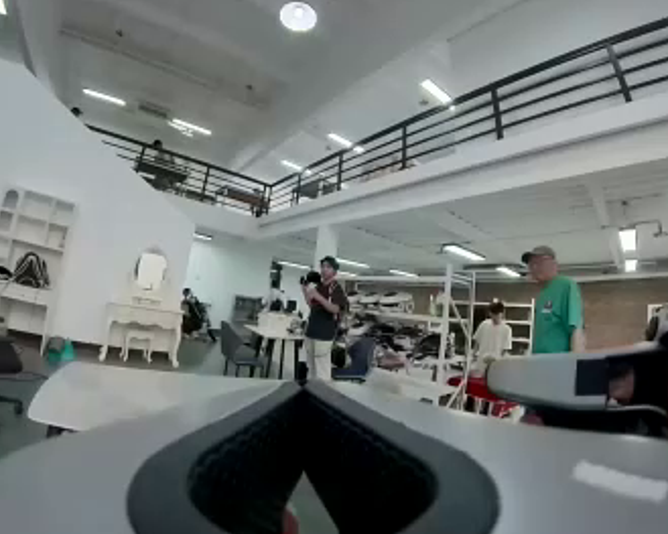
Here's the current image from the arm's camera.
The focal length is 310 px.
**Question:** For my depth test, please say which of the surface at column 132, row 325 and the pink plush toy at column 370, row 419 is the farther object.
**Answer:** pink plush toy not found

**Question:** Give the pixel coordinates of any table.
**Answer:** column 116, row 396

